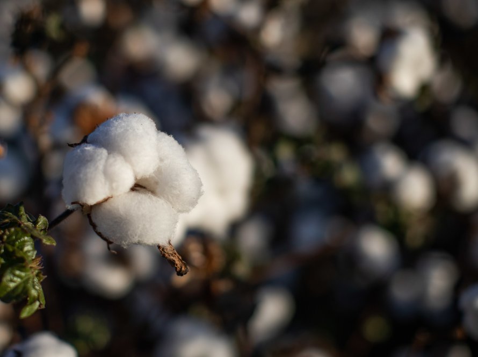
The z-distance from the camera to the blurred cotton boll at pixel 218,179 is 545 mm.
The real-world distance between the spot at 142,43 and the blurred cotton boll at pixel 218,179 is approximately 241 mm.
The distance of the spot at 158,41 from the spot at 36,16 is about 271 mm.
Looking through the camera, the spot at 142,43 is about 730 mm away.
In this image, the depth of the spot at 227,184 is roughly 549 mm.
